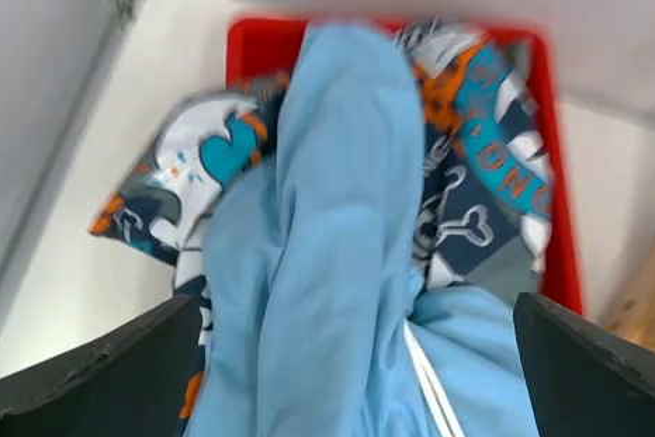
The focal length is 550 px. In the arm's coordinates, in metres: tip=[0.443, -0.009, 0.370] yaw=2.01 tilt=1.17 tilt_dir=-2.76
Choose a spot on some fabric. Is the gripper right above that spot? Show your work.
Fabric: at (315, 415)
Where the gripper would land: (313, 354)
Offset right in the image ~ 0.002 m
Offset up in the image ~ -0.034 m
Image right, in the arm's axes = (cos(yaw), sin(yaw)) = (cos(2.01), sin(2.01)) = (-0.425, 0.905)
Image up, in the arm's axes = (-sin(yaw), cos(yaw)) = (-0.905, -0.425)
Move = offset right * image right + offset up * image up = 0.002 * (-0.425, 0.905) + (-0.034) * (-0.905, -0.425) = (0.030, 0.016) m
Goal = tip + move = (0.443, -0.009) + (0.030, 0.016) = (0.473, 0.007) m
Length of the move = sqrt(0.030**2 + 0.016**2) = 0.034 m
Lined up (within 0.02 m)? 0.034 >= 0.02, so no
